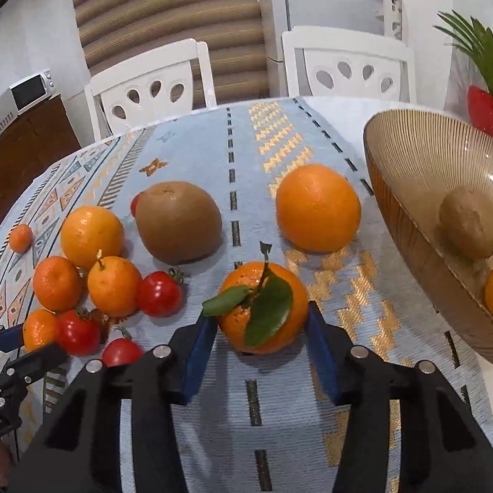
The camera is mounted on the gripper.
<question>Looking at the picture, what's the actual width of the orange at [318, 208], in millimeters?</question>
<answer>53 mm</answer>
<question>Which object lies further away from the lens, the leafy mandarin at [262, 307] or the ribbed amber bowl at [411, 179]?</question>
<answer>The ribbed amber bowl</answer>
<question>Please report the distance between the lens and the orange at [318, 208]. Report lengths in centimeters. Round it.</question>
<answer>13 cm</answer>
